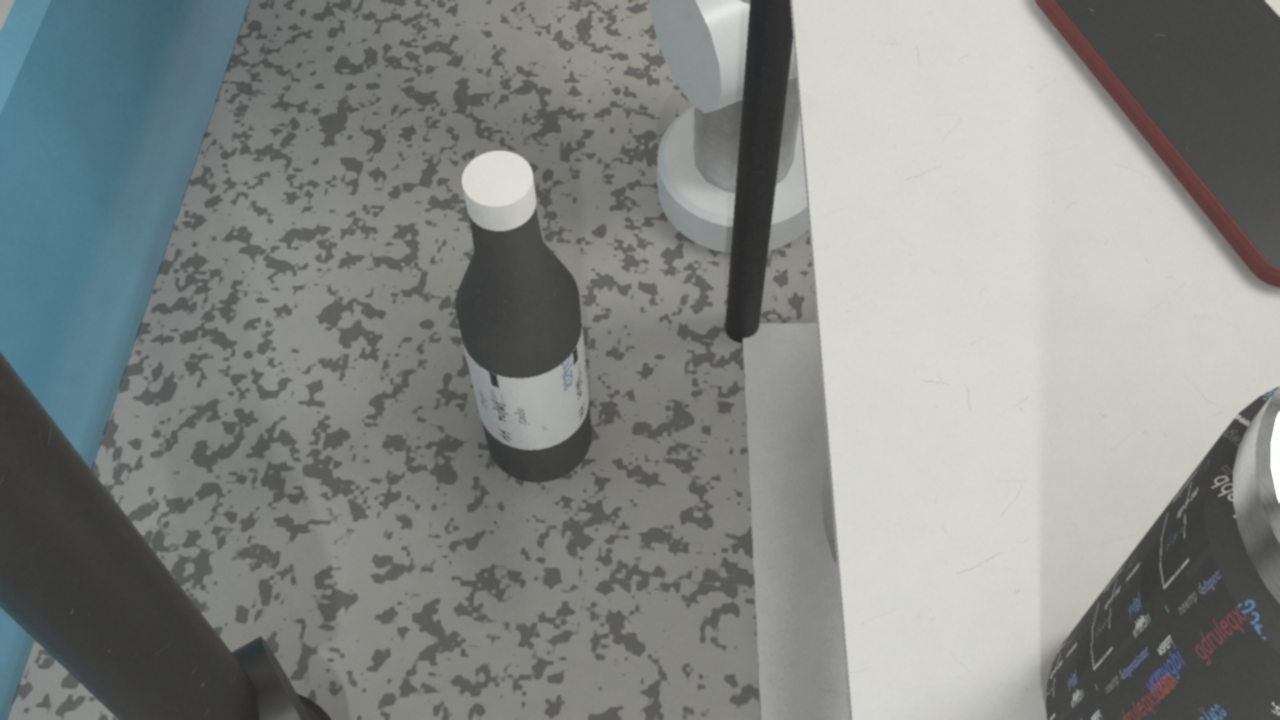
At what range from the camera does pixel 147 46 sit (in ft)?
2.811

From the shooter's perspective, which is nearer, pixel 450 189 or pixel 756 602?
pixel 756 602

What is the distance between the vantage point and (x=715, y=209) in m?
0.803

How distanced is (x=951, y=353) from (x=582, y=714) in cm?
34.3

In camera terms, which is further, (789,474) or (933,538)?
(789,474)

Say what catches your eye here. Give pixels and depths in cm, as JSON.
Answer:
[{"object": "bottle", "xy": [521, 328], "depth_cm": 62.2}]

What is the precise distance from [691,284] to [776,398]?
0.096 m

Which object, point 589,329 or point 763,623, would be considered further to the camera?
point 589,329

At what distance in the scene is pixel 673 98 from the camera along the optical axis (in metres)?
0.895

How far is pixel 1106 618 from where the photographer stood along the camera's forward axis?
0.310 meters

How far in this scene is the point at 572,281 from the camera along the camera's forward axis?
2.112ft

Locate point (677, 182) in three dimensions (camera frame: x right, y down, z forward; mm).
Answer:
(23, -108, 814)

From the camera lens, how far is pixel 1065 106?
0.472m

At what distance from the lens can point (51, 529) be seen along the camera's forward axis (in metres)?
0.399

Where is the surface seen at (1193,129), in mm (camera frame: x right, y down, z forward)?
(188, -78, 455)

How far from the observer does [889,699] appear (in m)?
0.364

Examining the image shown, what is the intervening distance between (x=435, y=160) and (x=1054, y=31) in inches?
18.66

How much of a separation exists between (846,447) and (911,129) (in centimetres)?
12.9
